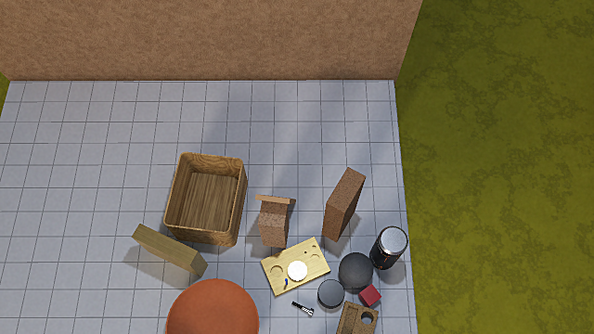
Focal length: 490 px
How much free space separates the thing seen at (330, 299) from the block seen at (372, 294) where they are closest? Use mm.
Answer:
27 millimetres
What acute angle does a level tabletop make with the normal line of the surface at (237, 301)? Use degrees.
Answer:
55 degrees
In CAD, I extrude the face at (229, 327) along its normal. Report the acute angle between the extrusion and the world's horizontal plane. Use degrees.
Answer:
90 degrees
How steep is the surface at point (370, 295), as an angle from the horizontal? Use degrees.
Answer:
0 degrees
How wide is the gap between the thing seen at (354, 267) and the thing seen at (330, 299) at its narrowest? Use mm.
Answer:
6 millimetres
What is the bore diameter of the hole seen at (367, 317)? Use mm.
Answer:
24 millimetres
